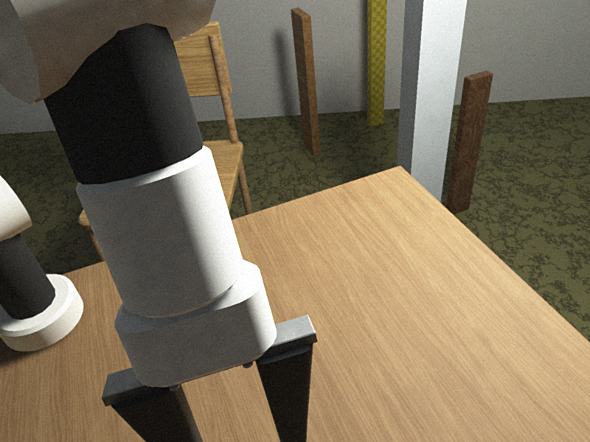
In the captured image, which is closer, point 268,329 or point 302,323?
point 268,329

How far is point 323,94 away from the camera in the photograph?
2.59 metres

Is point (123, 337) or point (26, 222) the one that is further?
point (26, 222)

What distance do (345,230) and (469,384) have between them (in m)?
0.24

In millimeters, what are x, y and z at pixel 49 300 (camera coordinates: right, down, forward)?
(-266, 86, 519)

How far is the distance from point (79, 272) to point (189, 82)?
3.314 ft

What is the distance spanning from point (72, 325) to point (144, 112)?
44.2 centimetres

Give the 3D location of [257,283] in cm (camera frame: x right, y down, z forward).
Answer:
(-1.6, 2.8, 21.1)

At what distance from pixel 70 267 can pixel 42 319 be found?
5.024 feet

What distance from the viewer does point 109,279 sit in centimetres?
59.2

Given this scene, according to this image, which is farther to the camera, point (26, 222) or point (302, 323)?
point (26, 222)

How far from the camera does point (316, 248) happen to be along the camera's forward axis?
59.8 centimetres

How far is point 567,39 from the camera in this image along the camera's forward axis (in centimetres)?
233.7

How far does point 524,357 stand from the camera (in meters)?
0.46

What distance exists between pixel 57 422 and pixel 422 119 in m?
1.14

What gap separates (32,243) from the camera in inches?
80.20

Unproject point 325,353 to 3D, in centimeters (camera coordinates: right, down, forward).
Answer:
(3.1, 13.4, 48.2)

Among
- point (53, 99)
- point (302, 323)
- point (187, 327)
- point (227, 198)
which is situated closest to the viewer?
point (53, 99)

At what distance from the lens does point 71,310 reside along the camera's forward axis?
52.8 centimetres

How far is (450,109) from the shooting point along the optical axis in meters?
1.33

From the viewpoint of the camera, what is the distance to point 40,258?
77.16 inches

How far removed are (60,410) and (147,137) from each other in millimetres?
403

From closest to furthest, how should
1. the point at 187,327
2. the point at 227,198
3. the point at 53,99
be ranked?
the point at 53,99 → the point at 187,327 → the point at 227,198
